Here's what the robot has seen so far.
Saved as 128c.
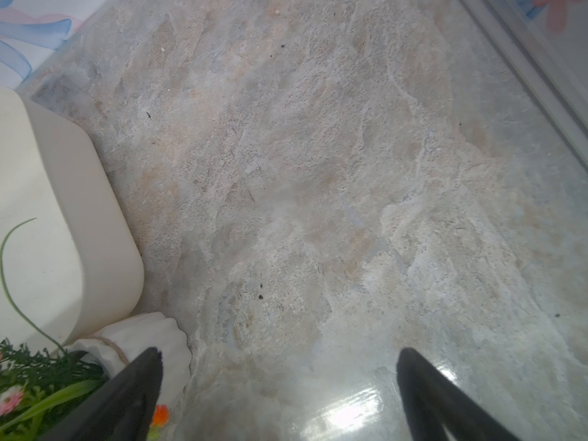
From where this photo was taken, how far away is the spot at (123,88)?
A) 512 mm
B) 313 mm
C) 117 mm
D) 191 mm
B) 313 mm
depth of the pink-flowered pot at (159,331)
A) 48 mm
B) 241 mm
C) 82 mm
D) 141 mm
B) 241 mm
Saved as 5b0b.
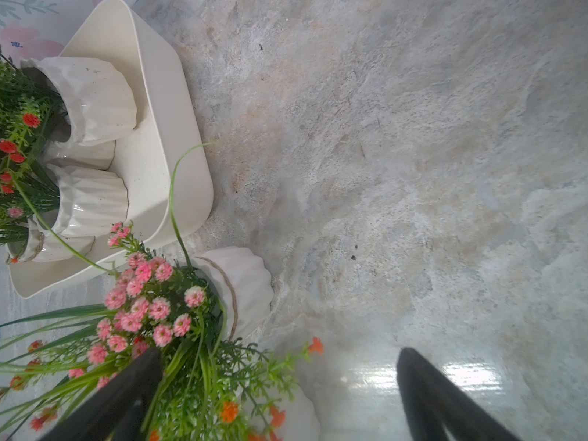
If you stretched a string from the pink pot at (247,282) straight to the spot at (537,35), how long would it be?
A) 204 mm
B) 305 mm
B) 305 mm
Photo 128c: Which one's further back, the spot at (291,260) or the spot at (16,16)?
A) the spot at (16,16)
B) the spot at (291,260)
A) the spot at (16,16)
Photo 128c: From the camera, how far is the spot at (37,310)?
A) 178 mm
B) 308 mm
B) 308 mm
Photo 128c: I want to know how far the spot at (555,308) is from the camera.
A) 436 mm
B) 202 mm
B) 202 mm
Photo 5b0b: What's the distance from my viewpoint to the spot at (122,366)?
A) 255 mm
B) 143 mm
B) 143 mm
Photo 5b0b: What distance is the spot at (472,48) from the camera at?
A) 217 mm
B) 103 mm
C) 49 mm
A) 217 mm
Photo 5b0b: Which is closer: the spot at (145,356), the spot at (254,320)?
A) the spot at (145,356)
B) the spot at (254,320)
A) the spot at (145,356)
